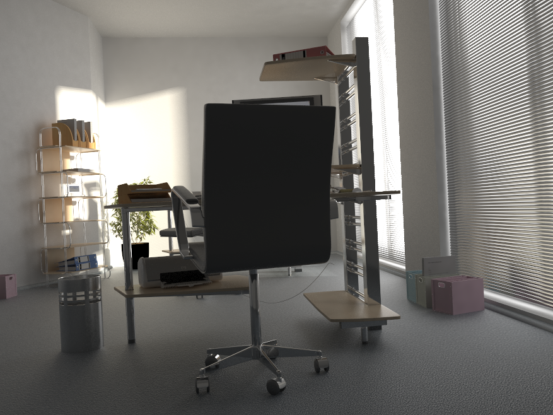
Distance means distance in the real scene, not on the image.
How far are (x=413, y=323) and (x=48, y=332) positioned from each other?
2143 mm

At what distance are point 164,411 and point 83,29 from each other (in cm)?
562

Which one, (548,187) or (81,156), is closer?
(548,187)

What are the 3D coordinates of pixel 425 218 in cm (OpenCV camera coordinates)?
(118, 9, 437)

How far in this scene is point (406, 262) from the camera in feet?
16.0

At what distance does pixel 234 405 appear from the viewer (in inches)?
76.7

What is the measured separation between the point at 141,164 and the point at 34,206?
1924 mm

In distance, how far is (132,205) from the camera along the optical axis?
265 centimetres

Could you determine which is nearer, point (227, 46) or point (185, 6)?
point (185, 6)

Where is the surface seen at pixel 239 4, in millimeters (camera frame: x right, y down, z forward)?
(-414, -2302, 6361)

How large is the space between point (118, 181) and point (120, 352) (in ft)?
16.0

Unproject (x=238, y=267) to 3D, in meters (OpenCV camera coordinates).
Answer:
(-0.14, 0.22, 2.04)

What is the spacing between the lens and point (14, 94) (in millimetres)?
5517

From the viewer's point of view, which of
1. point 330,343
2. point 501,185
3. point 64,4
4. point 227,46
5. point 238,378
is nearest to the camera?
point 238,378

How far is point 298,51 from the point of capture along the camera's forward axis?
10.2 ft

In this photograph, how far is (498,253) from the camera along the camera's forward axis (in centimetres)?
339

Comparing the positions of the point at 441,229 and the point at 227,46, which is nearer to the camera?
the point at 441,229

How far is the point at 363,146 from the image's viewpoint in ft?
9.73

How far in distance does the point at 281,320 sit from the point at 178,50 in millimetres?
5146

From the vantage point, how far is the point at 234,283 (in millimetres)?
3019

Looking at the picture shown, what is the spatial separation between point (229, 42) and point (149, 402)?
6243mm

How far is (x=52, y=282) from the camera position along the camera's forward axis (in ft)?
19.1

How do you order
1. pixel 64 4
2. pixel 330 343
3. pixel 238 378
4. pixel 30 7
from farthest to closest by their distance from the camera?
pixel 64 4 > pixel 30 7 > pixel 330 343 > pixel 238 378
